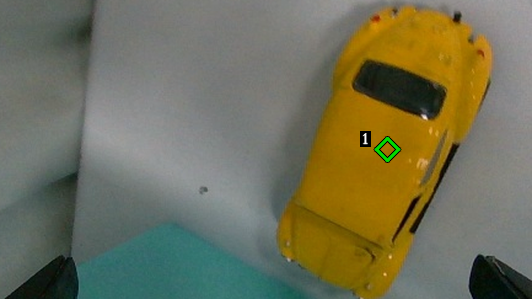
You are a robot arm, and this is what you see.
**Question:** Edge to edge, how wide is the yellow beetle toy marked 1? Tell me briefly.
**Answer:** It measures about 4.0 cm.

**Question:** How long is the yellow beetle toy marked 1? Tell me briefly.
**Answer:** 9.5 cm end to end.

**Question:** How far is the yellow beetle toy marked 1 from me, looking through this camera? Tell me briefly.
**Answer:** Its depth is about 14.4 cm.

